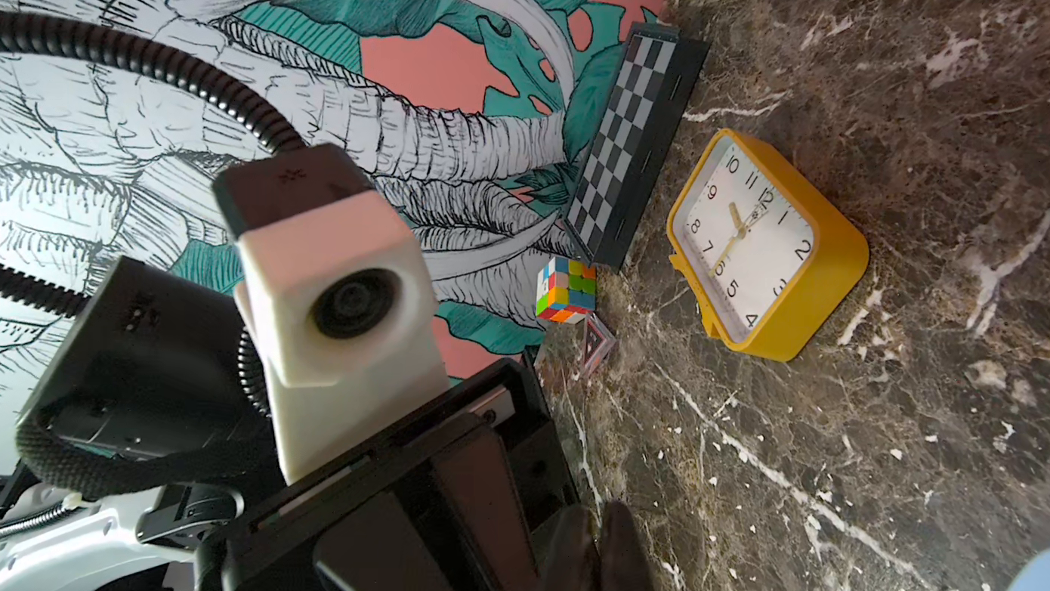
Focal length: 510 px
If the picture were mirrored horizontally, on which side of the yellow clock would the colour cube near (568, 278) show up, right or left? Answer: right
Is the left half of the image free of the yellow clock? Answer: yes
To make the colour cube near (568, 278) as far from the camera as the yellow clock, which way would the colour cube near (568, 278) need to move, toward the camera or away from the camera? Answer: toward the camera
